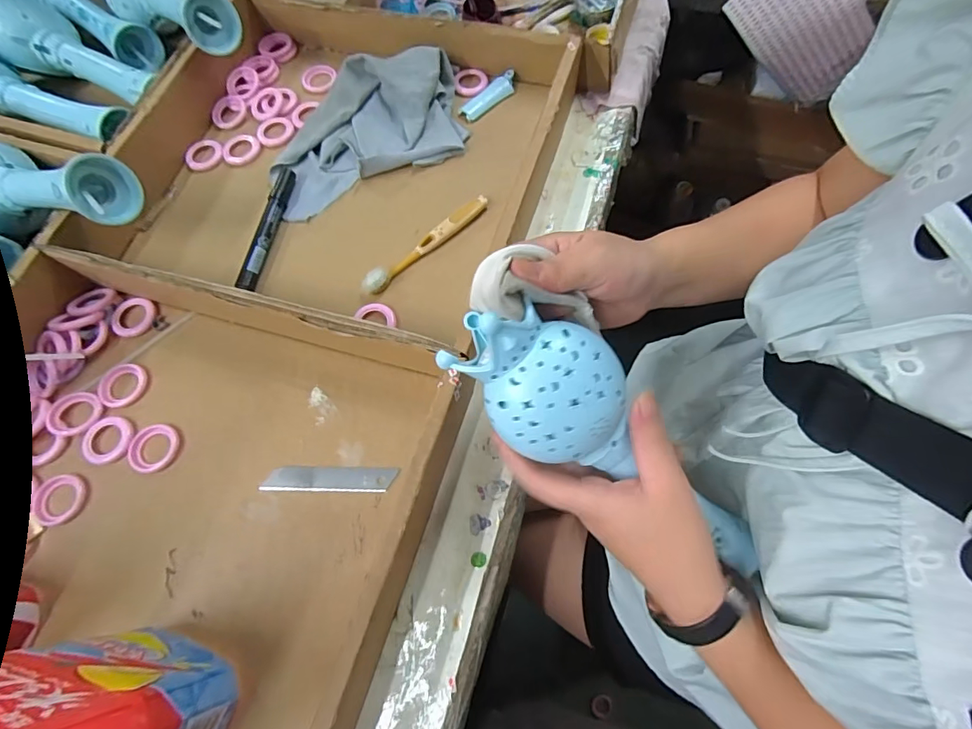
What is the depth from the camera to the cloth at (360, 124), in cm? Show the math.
Edge pixels: (277, 161), (455, 84)
Physical size across the view ≈ 18.7 cm
Apparent size = √((455 - 277)² + (161 - 84)²) = 194 px
Focal length ≈ 470 px
Distance = focal length × physical size / apparent size = 470 × 18.7 / 194 = 45.3 cm
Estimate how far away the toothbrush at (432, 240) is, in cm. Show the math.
Edge pixels: (362, 292), (485, 199)
Physical size across the view ≈ 14.0 cm
Apparent size = √((485 - 362)² + (292 - 199)²) = 154 px
Distance = focal length × physical size / apparent size = 470 × 14.0 / 154 = 42.7 cm
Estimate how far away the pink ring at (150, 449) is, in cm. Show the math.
Edge pixels: (127, 449), (180, 449)
Physical size across the view ≈ 4.1 cm
Apparent size = 180 - 127 = 53 px
Distance = focal length × physical size / apparent size = 470 × 4.1 / 53 = 36.4 cm
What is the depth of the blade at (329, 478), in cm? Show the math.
Edge pixels: (264, 479), (394, 481)
Physical size across the view ≈ 9.7 cm
Apparent size = √((394 - 264)² + (481 - 479)²) = 130 px
Distance = focal length × physical size / apparent size = 470 × 9.7 / 130 = 35.1 cm
